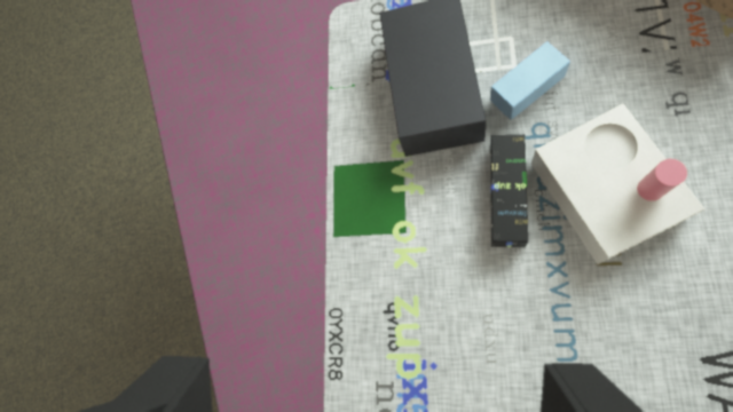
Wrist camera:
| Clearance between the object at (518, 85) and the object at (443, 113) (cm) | 1.0 |
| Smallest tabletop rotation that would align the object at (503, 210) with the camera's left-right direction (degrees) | 87 |
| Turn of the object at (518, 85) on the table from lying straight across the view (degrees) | 37 |
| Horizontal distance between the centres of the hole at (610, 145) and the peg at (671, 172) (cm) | 3.8 |
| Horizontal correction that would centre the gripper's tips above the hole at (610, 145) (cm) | 18.7 |
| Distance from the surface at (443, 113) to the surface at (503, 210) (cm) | 8.1 |
